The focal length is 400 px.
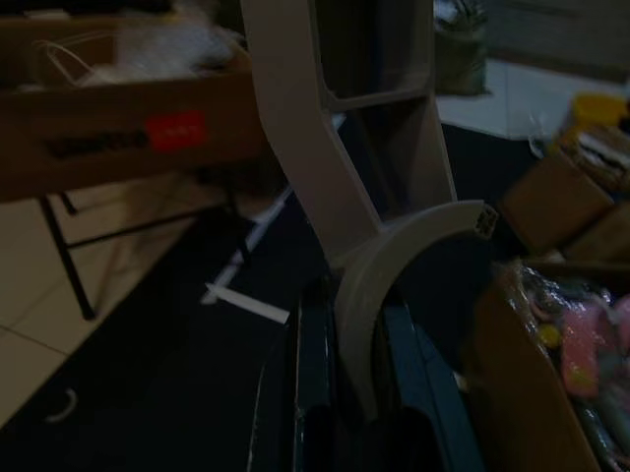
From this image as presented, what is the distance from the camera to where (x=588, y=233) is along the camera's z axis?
37.55 inches

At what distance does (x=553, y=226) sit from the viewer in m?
1.02

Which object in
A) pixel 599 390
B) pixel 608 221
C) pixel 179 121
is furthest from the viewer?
pixel 608 221

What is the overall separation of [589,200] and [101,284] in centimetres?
121.3

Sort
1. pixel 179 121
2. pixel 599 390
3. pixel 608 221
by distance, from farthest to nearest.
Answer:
pixel 608 221
pixel 179 121
pixel 599 390

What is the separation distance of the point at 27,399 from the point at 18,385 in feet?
0.15

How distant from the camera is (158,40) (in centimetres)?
73.2

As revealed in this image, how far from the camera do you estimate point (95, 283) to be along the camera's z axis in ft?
3.30

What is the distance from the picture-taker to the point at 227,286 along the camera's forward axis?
102.3 centimetres

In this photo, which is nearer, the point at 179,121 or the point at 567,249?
the point at 179,121

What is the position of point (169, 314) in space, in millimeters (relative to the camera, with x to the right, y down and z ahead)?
(-349, 197, 951)

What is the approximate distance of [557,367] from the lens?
56.7 cm

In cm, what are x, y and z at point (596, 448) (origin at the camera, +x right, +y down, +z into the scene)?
(35.2, 27.4, 50.7)

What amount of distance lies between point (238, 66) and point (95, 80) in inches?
10.50

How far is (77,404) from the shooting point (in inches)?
31.17

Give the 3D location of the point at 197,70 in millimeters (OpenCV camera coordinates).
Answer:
(-212, -287, 712)

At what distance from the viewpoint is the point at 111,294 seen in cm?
98.4

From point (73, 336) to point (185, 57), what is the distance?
0.66 metres

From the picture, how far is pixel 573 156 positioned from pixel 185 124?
96.0 cm

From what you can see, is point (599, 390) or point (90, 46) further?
point (90, 46)

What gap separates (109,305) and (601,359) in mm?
980

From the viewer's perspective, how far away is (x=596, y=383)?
1.754 feet
